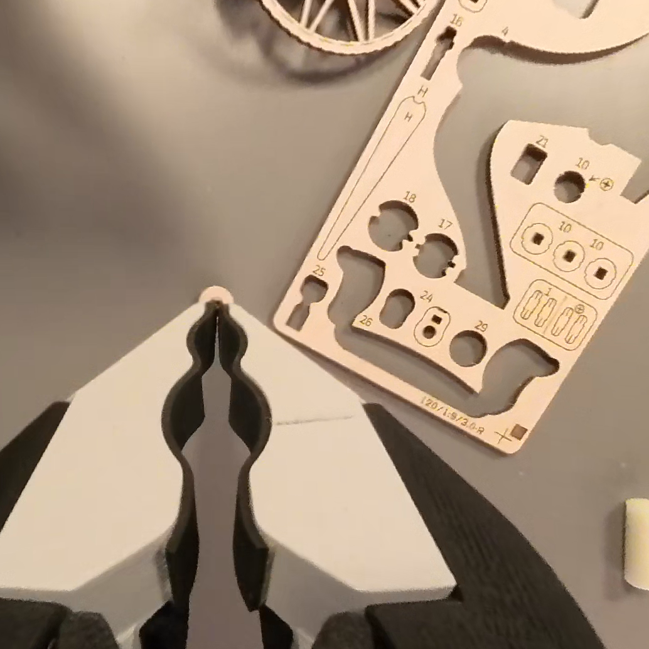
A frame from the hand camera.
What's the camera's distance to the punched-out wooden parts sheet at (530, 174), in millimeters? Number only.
175

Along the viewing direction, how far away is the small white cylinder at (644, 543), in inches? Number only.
7.2

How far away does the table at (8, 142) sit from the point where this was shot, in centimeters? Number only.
14.4

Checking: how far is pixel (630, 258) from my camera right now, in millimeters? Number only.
179

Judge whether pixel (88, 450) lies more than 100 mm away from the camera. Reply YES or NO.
NO

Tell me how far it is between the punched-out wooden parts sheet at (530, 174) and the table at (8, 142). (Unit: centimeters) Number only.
16.2

